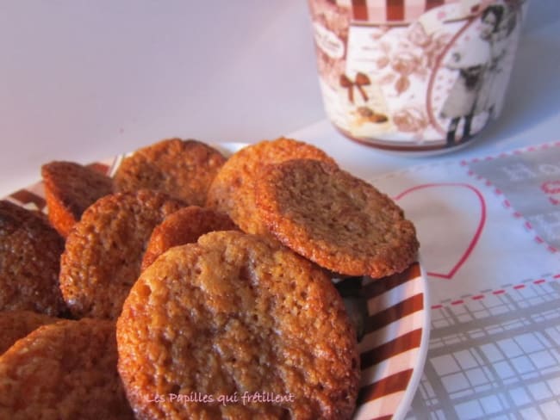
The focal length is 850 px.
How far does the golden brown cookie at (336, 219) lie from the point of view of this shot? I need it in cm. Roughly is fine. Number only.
31
